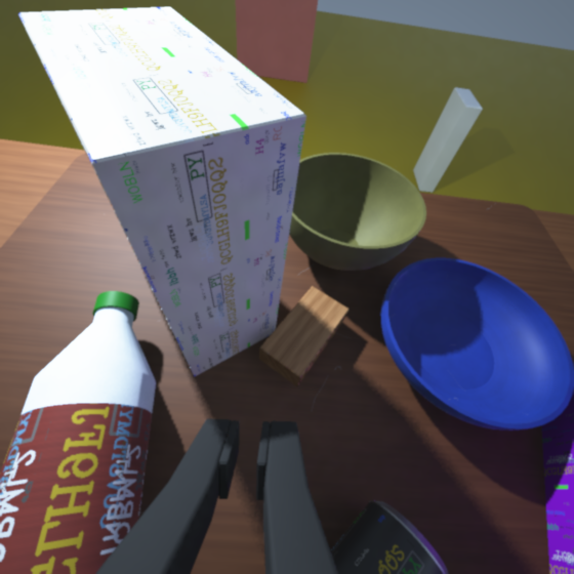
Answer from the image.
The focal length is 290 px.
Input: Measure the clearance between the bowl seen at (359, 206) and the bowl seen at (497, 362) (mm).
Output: ~14 mm
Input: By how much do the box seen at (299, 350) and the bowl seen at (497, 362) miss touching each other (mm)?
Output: ~28 mm
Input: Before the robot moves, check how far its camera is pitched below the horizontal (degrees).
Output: ~54°
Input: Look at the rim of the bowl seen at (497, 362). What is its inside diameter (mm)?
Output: ~149 mm
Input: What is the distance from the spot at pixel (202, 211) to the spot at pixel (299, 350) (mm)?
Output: ~150 mm
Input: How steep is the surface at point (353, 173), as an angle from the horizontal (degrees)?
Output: ~78°
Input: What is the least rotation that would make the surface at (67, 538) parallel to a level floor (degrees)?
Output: ~28°
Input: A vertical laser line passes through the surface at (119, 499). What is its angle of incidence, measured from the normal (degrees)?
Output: ~61°
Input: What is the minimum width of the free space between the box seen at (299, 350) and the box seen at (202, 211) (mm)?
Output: ~4 mm
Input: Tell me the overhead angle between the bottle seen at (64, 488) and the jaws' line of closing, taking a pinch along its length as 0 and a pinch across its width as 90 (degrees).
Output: ~81°
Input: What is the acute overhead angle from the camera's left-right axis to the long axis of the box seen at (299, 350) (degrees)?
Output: ~54°
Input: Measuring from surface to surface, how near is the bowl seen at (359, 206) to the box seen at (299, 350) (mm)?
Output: ~24 mm
